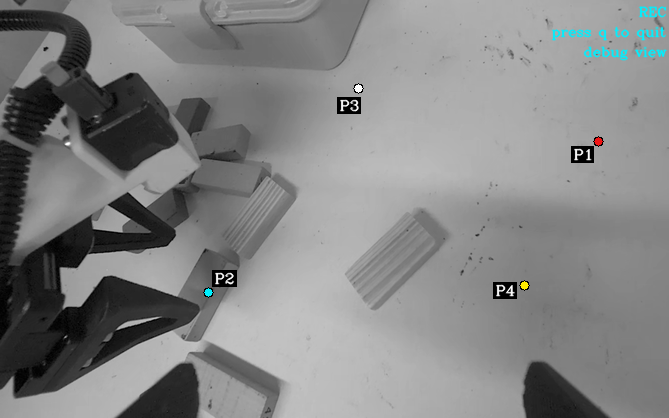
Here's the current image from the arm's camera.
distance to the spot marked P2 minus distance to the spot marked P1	5.9 cm
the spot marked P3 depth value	31.0 cm
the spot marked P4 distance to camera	20.2 cm
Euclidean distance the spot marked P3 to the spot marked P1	19.2 cm
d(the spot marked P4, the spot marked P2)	22.8 cm
